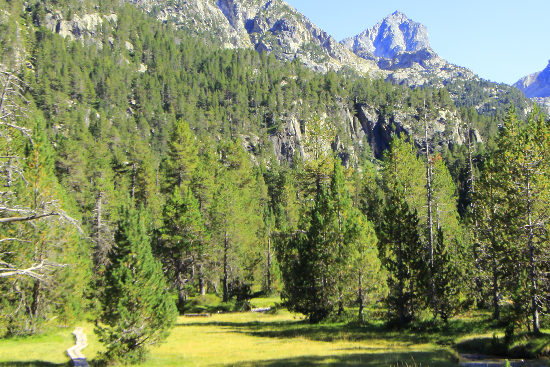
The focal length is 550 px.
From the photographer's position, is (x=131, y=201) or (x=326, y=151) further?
(x=326, y=151)

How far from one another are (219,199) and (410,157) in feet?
73.3

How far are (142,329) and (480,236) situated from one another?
87.2 ft

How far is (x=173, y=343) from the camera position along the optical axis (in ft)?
110

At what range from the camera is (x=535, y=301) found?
102 ft

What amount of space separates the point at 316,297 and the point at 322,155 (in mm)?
33230

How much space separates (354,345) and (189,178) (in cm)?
3915

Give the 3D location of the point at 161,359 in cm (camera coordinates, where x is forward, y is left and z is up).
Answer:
(2620, 525, -819)

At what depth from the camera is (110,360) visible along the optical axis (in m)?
24.0

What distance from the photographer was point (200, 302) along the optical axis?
59616mm

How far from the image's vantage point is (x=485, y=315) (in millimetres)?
41971

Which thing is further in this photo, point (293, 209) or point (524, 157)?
point (293, 209)

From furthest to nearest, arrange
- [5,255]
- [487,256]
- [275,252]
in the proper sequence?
[275,252] > [487,256] > [5,255]

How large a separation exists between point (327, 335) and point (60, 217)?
1843 centimetres

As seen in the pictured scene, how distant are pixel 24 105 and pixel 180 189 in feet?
89.1

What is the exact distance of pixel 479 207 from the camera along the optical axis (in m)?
41.9

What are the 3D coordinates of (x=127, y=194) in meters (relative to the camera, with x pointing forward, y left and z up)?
(57.28, 15.06, -1.11)

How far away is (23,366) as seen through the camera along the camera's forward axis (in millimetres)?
23517

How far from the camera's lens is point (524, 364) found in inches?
1069

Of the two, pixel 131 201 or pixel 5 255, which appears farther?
pixel 131 201

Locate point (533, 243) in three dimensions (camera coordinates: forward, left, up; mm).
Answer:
(32308, -15308, -3547)

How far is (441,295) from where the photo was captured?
122ft

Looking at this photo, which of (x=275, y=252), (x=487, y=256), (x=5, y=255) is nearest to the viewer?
(x=5, y=255)
